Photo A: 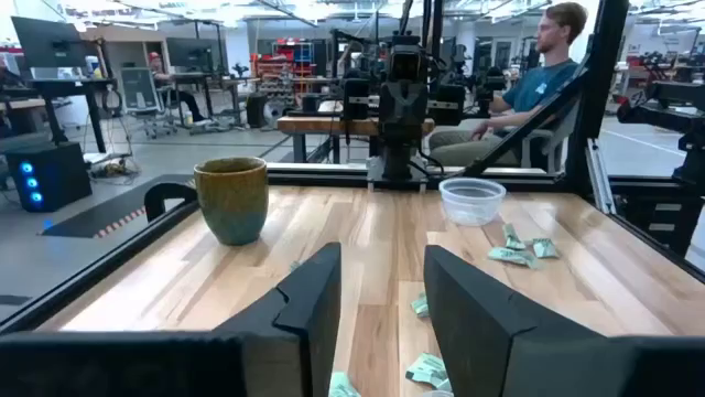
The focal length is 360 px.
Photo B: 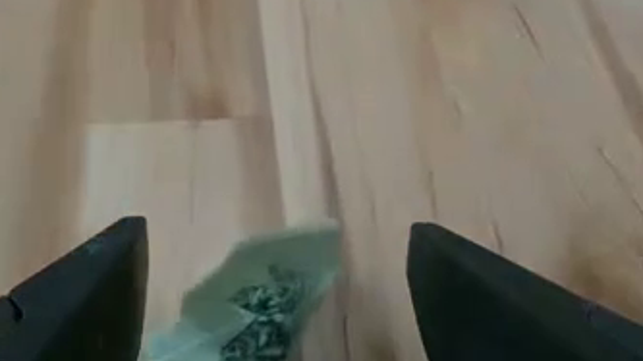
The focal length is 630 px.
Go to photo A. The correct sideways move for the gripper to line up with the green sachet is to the right.
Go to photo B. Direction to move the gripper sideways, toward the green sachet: left.
